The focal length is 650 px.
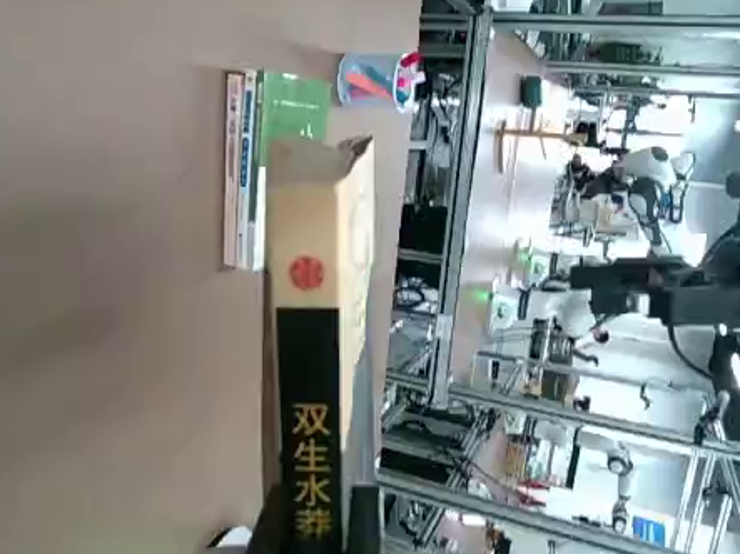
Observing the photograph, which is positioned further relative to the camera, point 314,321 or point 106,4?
point 106,4

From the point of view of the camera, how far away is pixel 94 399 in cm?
63.5

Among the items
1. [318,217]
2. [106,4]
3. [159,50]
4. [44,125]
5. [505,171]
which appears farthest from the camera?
[505,171]

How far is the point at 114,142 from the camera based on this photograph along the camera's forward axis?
613mm

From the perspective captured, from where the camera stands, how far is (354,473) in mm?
155

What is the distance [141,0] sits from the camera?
617mm

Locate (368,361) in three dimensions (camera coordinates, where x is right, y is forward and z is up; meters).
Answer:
(-0.001, 0.180, -0.024)

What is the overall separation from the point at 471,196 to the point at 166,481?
1506 mm

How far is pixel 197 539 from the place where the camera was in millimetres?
849

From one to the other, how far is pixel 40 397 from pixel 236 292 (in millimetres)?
320

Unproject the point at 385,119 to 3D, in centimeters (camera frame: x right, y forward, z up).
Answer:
(2.8, 124.6, 29.8)

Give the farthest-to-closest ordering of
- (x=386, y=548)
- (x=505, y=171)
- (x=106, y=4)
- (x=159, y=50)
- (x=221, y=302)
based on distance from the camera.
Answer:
(x=505, y=171)
(x=221, y=302)
(x=159, y=50)
(x=106, y=4)
(x=386, y=548)

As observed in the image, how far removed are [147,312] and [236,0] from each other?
373mm

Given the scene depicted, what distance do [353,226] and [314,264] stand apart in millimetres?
19

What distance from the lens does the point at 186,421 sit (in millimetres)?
789

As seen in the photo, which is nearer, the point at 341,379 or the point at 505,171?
the point at 341,379

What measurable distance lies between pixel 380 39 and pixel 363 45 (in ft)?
0.264

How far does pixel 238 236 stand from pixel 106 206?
0.208m

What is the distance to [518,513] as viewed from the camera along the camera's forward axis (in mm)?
1451

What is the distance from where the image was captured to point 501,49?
212.2 centimetres

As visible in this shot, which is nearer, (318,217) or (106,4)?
(318,217)

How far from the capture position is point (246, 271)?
0.870 meters

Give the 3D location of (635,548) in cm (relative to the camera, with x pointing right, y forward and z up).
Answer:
(57.5, 137.3, -58.8)
